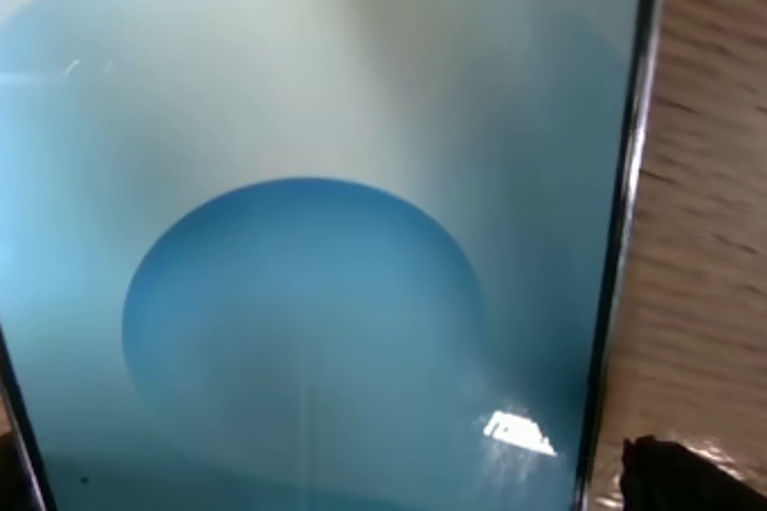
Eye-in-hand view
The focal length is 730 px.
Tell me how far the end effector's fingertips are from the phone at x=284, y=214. It measures 41 mm.
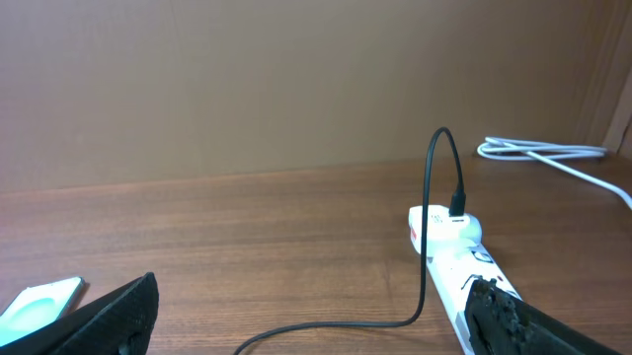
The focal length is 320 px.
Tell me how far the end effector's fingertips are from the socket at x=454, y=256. It measures 285 mm.
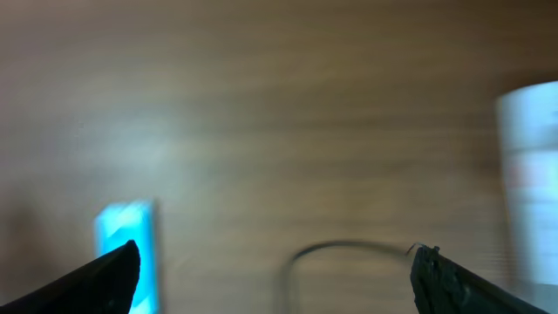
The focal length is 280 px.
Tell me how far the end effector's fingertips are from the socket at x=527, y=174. It measures 260 mm.
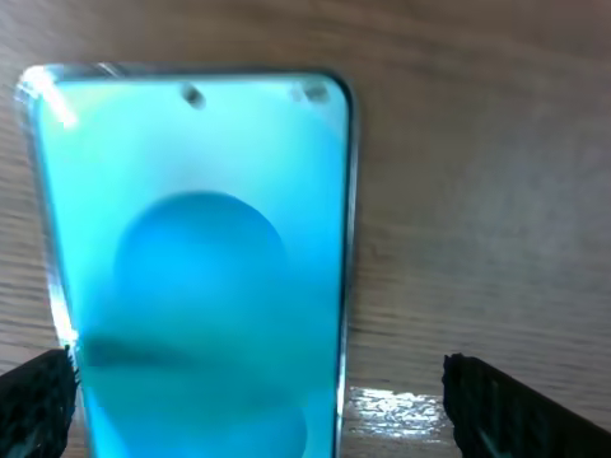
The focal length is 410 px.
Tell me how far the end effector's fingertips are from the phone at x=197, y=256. It measures 32 mm.
